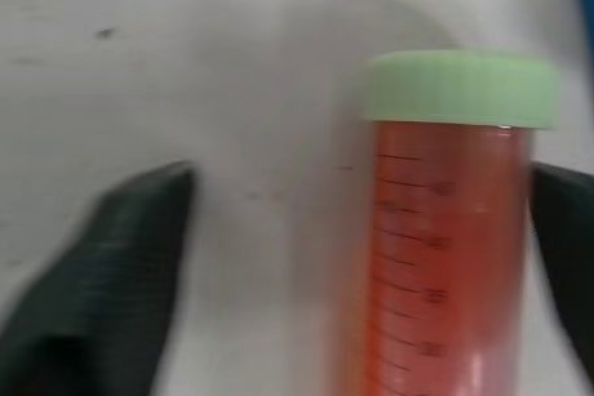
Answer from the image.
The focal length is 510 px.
Need the pale green cap's length.
[A] 6 centimeters [B] 3 centimeters [C] 11 centimeters [D] 20 centimeters
[B] 3 centimeters
Estimate depth: the pale green cap.
[A] 9 centimeters [B] 16 centimeters
[A] 9 centimeters
